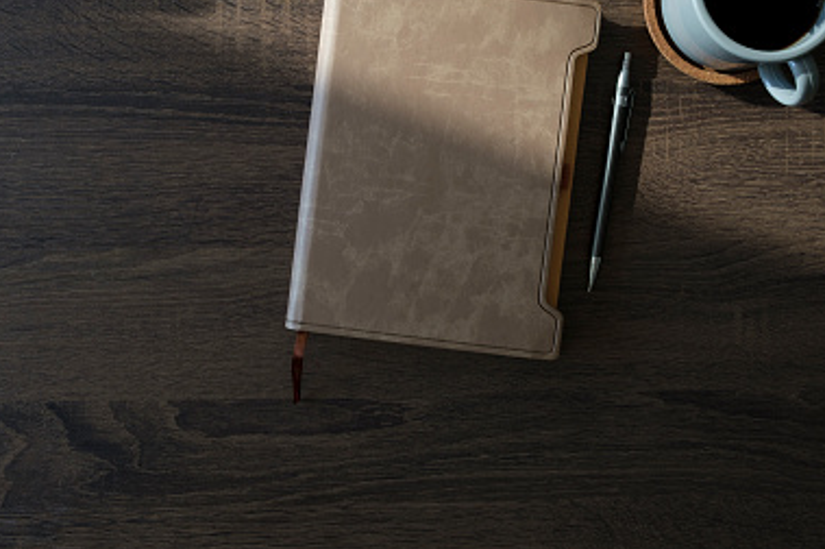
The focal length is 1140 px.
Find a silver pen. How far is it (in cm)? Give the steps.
Pixel: (612, 155)
Edges: (590, 288), (630, 55)
Apparent size = √((630 − 590)² + (288 − 55)²) = 236 px
Physical size ≈ 14.1 cm
Depth = focal length × physical size / apparent size = 1140 × 14.1 / 236 = 68.1 cm
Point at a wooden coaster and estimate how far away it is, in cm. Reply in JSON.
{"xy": [656, 9], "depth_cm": 68.4}
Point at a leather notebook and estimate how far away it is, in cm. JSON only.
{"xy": [440, 164], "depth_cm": 66.8}
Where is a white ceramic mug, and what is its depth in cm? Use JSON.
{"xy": [719, 44], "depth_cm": 61.8}
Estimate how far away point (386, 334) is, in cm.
67.1
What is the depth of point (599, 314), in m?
0.693
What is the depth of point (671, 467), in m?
0.698
